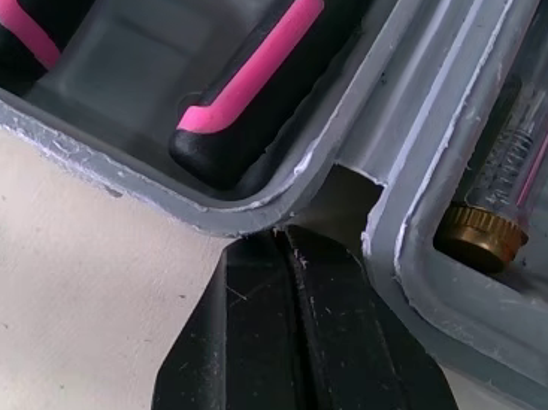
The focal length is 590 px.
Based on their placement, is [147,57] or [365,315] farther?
[147,57]

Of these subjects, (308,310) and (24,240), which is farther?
(24,240)

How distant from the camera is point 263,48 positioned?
8.3 cm

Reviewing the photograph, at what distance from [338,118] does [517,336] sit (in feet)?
0.128

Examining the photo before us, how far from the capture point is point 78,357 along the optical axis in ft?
0.322

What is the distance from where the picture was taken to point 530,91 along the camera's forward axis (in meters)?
0.101

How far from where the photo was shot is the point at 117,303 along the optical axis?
0.333 ft

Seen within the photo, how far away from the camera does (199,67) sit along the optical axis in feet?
0.327

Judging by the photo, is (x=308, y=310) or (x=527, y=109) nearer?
(x=308, y=310)

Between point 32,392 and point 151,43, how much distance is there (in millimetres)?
63

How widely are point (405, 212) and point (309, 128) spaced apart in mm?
18

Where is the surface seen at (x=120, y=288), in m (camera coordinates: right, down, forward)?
(-0.027, 0.015, 0.102)

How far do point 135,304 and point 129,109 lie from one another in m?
0.034

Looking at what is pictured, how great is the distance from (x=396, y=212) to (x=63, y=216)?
0.194ft

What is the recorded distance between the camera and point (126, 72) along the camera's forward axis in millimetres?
98

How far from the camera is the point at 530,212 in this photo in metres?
0.096

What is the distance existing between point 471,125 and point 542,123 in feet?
0.067

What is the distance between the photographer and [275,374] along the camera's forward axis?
0.063 m

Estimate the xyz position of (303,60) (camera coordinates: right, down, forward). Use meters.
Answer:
(0.004, -0.021, 0.085)

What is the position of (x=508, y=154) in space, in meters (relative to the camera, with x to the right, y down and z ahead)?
(0.037, -0.008, 0.096)

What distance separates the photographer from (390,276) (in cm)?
8.2
